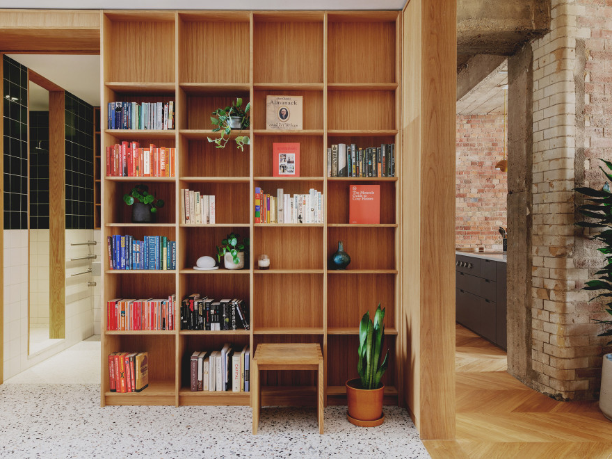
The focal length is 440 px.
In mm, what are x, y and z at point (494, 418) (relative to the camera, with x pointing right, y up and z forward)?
(1294, -1299, 3052)

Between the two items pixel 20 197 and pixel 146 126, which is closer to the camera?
pixel 146 126

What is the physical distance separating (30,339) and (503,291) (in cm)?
497

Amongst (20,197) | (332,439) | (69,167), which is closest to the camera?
(332,439)

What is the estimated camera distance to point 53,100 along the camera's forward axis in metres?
4.68

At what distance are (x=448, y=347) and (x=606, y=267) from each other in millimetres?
1293

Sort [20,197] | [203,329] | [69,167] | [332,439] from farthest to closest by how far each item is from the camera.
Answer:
[69,167] → [20,197] → [203,329] → [332,439]

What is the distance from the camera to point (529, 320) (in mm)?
3581

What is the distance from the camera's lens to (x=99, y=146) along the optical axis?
5.48 metres

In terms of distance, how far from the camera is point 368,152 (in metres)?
3.29

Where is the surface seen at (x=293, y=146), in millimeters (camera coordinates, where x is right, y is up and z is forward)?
(-92, 628, 3333)

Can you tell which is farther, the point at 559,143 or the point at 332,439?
the point at 559,143

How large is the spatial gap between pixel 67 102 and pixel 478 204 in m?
5.66

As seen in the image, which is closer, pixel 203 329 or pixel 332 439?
pixel 332 439

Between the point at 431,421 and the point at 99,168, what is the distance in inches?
186

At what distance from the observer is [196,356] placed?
3226mm

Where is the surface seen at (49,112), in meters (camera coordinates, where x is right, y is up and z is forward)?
(-2.72, 1.25, 4.66)

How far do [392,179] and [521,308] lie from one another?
5.21ft

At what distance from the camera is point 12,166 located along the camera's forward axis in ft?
12.3

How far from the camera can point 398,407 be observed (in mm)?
3240

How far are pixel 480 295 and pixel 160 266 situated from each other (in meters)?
3.62

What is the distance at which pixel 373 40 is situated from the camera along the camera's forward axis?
3.40 m

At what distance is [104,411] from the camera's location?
308cm
